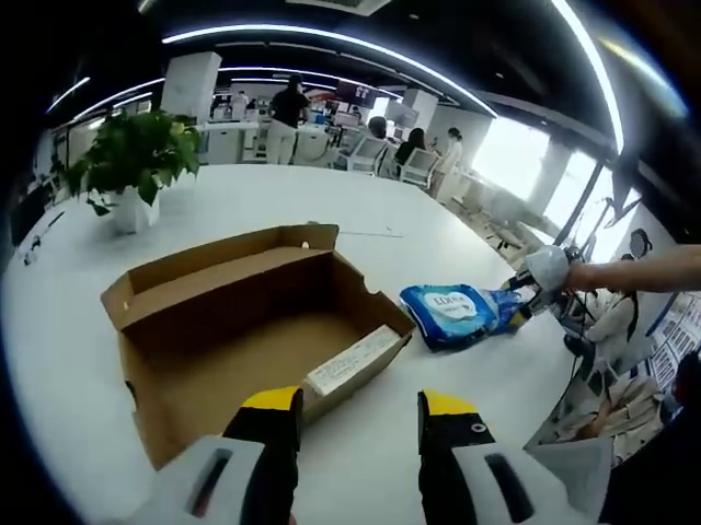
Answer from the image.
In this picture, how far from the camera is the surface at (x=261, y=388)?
approximately 22.6 cm
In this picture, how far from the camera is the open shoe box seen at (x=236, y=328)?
approximately 25.9 cm
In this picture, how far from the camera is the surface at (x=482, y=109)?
approximately 329.2 cm
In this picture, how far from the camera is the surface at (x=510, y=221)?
approximately 246.0 cm
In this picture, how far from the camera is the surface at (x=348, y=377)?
approximately 20.6 cm
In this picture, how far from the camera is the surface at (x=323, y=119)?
approximately 401.7 cm
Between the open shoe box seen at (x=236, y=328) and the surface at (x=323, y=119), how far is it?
approximately 525.6 cm
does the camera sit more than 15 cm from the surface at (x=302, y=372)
yes
